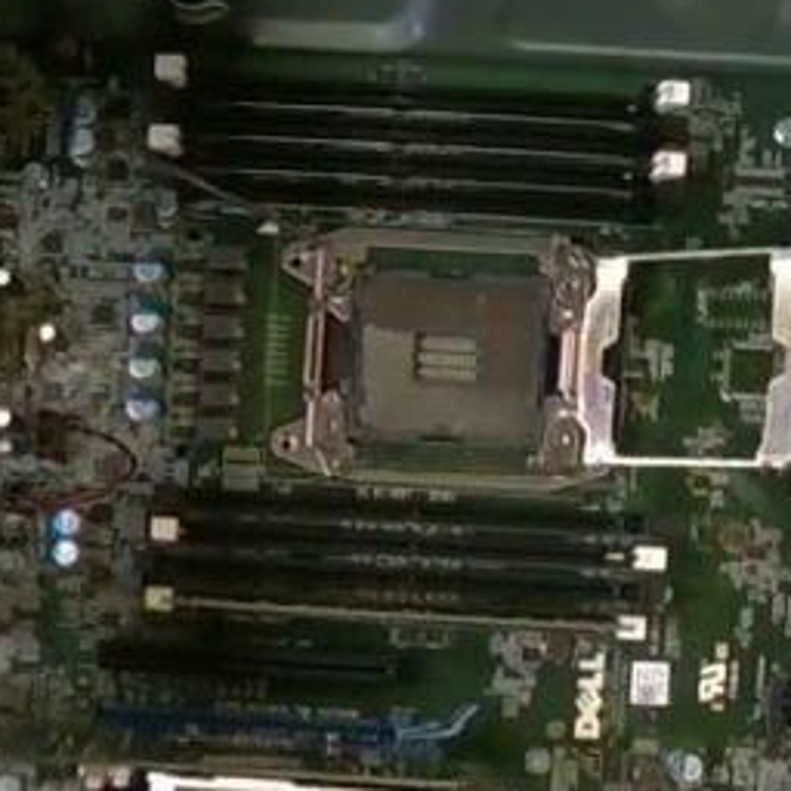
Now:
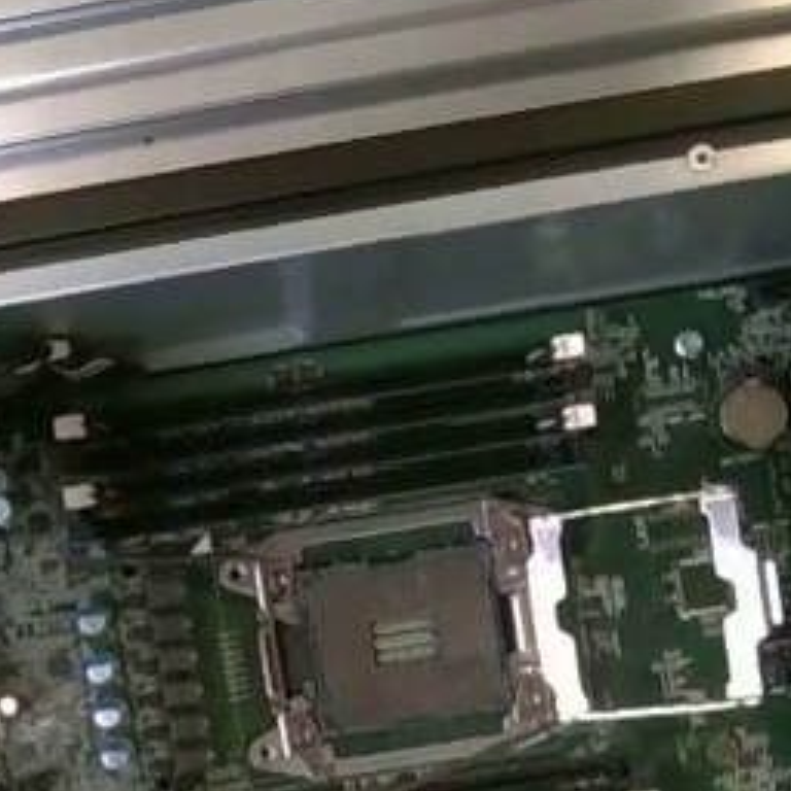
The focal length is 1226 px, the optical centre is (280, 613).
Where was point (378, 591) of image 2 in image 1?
[433, 305]
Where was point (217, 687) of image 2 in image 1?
[255, 366]
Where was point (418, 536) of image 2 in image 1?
[484, 260]
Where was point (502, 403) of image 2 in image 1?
[593, 147]
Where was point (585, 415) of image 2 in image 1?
[675, 164]
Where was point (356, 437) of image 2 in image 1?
[445, 150]
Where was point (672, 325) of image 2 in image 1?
[775, 110]
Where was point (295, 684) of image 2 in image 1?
[331, 378]
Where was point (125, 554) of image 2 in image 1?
[193, 218]
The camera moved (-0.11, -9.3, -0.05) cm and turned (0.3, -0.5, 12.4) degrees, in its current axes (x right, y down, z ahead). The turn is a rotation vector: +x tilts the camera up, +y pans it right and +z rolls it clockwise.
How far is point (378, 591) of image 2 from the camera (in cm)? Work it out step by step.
Same point in image 1: (433, 305)
Lens distortion: small
Without the rotation = (433, 305) rotated by (-0.3, 0.5, -12.4) degrees = (375, 285)
Parallax in y = 285 − 591 = -306 px
Pixels from centre = 285 − 613 = -328 px
Depth = (focal length × move down − pixels from centre × move ahead) / parallax = (1226 × (-9.3) − (-328) × (-0.05)) / (-306) = (-11401.8 − 16.4) / (-306) = -11418.2 / (-306) = 37.3 cm
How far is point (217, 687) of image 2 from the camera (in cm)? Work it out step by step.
Same point in image 1: (255, 366)
Lens distortion: small
Without the rotation = (255, 366) rotated by (-0.3, 0.5, -12.4) degrees = (214, 383)
Parallax in y = 383 − 687 = -304 px
Pixels from centre = 383 − 613 = -230 px
Depth = (focal length × move down − pixels from centre × move ahead) / parallax = (1226 × (-9.3) − (-230) × (-0.05)) / (-304) = (-11401.8 − 11.5) / (-304) = -11413.3 / (-304) = 37.5 cm
